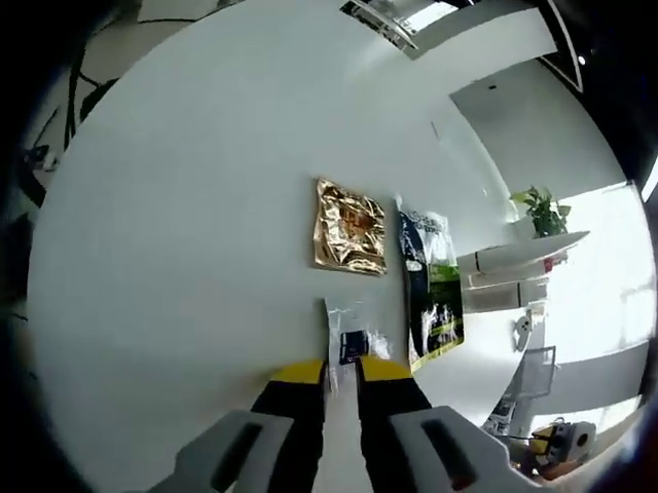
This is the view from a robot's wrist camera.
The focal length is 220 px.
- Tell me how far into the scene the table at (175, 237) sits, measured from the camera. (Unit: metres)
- Roughly 0.088 metres.
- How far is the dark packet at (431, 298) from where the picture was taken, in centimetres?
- Roughly 19.1 centimetres.
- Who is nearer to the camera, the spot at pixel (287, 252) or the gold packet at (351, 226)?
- The spot at pixel (287, 252).
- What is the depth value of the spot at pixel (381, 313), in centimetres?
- Roughly 16.0 centimetres.
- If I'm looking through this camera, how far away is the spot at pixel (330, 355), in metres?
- Roughly 0.126 metres.
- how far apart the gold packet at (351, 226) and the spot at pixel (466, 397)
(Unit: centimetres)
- Roughly 30.6 centimetres.
